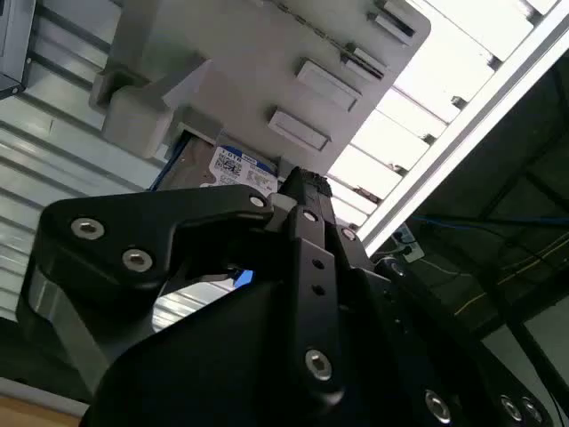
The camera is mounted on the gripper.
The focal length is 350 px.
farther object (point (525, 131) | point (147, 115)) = Point (525, 131)
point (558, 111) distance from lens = 1108 mm
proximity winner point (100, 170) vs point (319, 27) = Point (319, 27)
